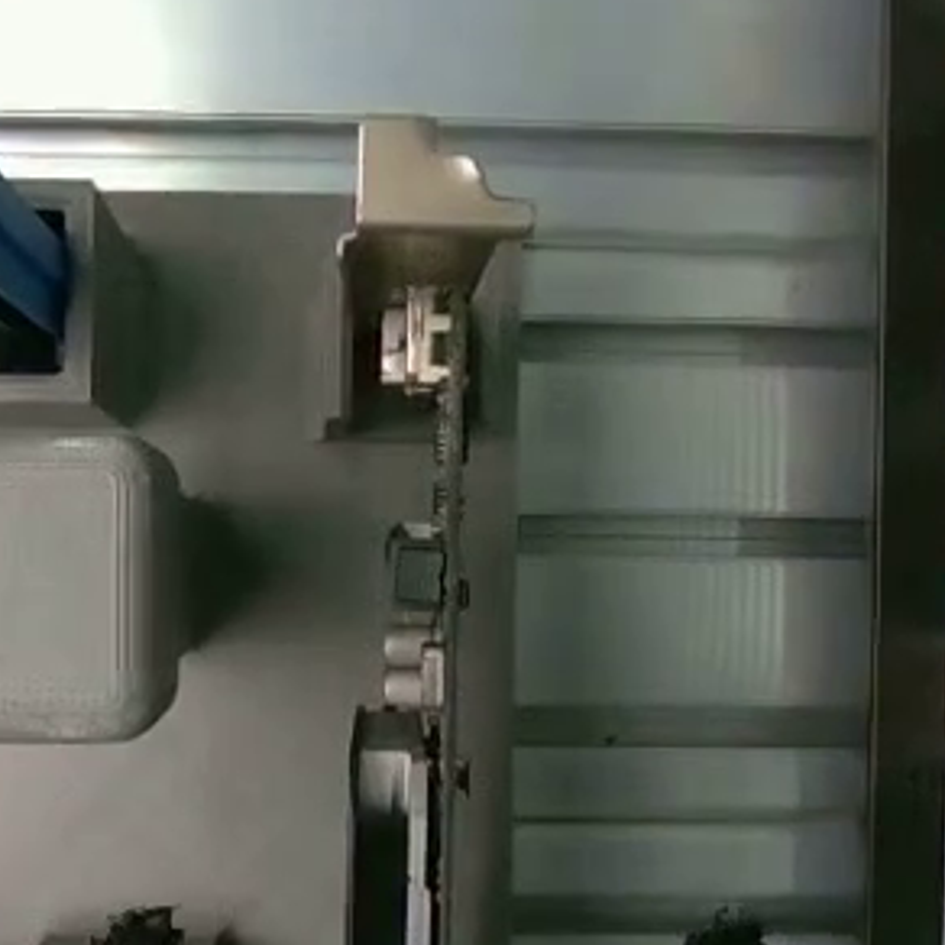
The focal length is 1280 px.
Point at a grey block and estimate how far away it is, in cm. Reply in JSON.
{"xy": [21, 584], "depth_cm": 11.5}
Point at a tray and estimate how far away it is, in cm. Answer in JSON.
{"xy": [270, 758], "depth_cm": 25.8}
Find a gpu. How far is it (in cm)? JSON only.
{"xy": [396, 923], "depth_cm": 18.3}
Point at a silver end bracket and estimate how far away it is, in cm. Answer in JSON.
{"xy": [435, 244], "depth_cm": 14.3}
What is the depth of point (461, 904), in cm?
25.8
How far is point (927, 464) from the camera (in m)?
0.247
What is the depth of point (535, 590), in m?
0.263
